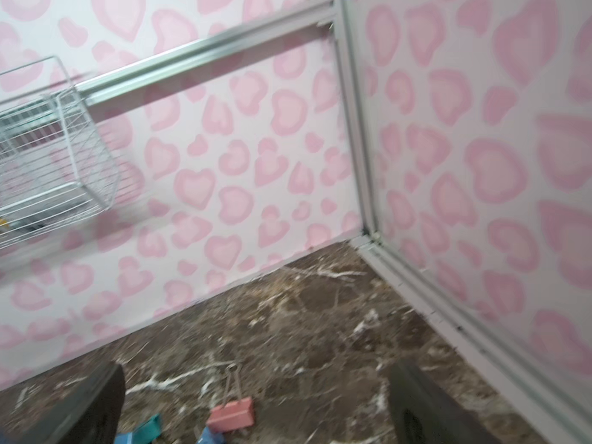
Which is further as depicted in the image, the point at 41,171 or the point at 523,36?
the point at 41,171

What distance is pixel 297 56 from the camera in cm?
46.8

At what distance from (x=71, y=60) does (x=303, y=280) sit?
0.479 metres

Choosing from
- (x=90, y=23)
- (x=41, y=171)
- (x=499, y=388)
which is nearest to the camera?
(x=499, y=388)

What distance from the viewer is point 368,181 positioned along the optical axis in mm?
565

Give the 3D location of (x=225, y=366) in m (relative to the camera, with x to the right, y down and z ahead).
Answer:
(-0.102, 0.191, 0.402)

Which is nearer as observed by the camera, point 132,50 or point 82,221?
point 132,50

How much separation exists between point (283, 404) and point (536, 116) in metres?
0.374

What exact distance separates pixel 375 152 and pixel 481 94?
21.4cm

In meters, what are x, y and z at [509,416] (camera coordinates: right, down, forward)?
(0.191, 0.166, 0.301)

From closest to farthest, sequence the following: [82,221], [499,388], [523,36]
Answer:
[523,36]
[499,388]
[82,221]

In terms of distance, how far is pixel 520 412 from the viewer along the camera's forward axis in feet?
0.994

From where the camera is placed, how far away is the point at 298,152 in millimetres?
528

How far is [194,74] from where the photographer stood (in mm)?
423

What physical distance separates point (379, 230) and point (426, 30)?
341 mm

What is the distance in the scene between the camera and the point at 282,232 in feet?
1.894

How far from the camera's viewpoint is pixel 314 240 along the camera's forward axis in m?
0.608

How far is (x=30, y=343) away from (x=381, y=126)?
73.8 centimetres

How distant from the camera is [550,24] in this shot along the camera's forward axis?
0.261 m

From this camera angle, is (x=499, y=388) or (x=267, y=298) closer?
(x=499, y=388)

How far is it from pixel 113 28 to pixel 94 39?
0.031 m

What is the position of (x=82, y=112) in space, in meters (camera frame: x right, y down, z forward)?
(-0.291, -0.140, 0.347)

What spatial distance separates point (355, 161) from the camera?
554 millimetres
